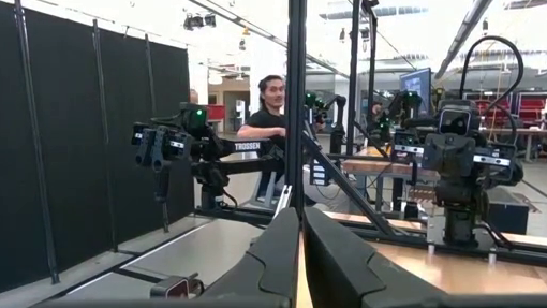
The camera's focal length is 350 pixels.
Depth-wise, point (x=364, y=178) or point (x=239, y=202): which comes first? I'd say point (x=239, y=202).
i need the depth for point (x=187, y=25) The depth is 4.53 metres.
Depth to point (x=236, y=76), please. It's 4.76 metres away.
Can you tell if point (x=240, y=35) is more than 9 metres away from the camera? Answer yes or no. no
